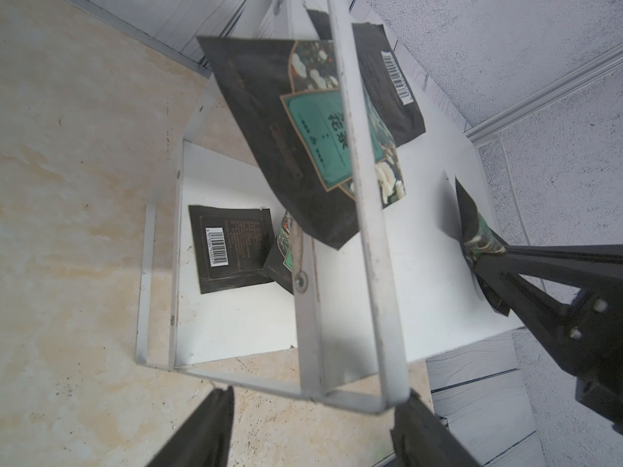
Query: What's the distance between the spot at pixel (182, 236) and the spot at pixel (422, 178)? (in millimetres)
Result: They're about 201 mm apart.
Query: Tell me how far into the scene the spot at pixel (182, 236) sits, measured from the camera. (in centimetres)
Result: About 23.2 cm from the camera.
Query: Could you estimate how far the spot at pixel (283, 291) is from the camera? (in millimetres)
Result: Maybe 286 mm.
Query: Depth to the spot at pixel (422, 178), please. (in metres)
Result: Maybe 0.178 m.
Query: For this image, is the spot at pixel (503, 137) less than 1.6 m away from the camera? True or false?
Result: True
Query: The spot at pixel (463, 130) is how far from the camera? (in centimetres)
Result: About 76.1 cm.
